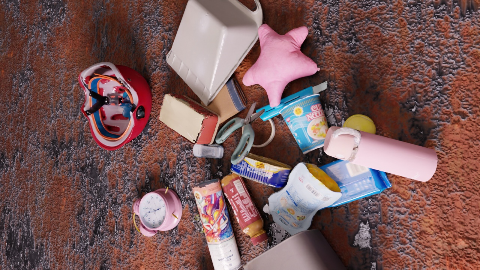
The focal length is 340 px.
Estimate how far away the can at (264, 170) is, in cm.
80.8
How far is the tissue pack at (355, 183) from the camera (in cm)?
72.5
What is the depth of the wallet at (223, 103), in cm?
89.1
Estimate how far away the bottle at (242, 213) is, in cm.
82.6
